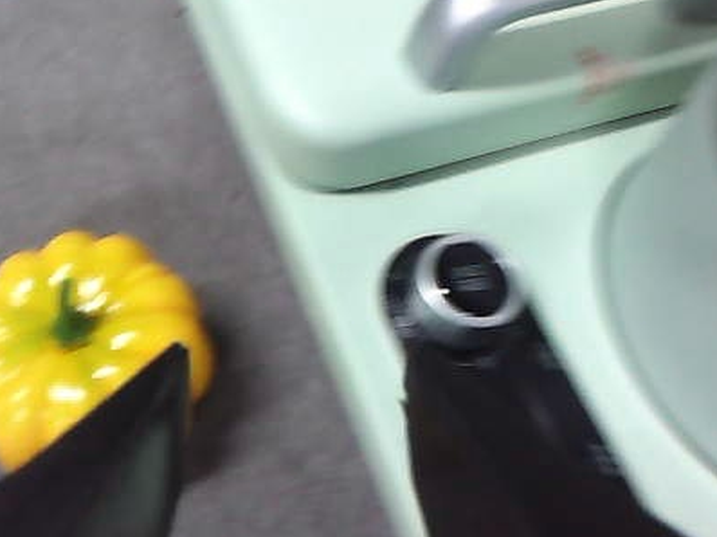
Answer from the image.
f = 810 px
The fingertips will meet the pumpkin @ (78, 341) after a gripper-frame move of 7cm to the left, 7cm down and 12cm forward.
